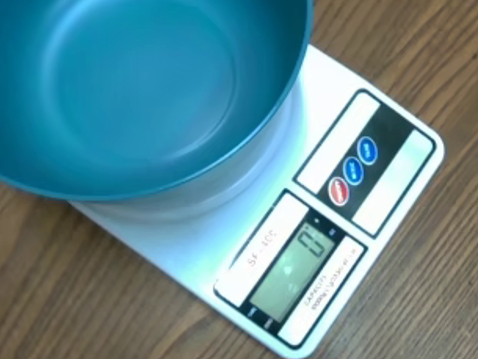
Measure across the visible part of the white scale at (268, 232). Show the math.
Physical size ~ 15.0 cm
Opposite edges: (187, 287), (345, 69)
Size in the image = sqrt((345 - 187)**2 + (287 - 69)**2) = 269 px
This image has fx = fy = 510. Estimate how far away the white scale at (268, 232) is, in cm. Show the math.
Depth = focal length * physical size / size in the image = 510 * 15.0 / 269 = 28.4 cm
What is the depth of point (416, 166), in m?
0.285
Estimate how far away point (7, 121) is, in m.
0.240
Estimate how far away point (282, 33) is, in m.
0.243
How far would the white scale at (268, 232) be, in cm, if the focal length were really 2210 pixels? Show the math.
Depth = focal length * physical size / size in the image = 2210 * 15.0 / 269 = 123.2 cm
